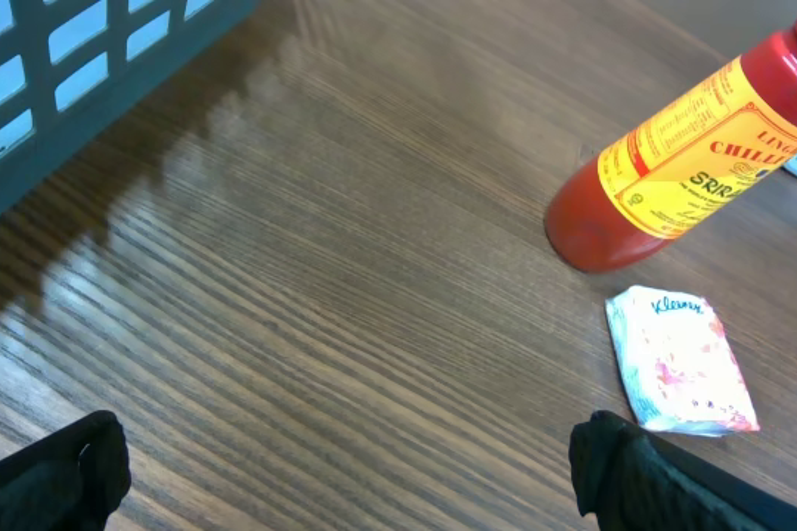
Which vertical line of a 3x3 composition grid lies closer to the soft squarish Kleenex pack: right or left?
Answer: Right
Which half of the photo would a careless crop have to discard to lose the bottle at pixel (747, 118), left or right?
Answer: Right
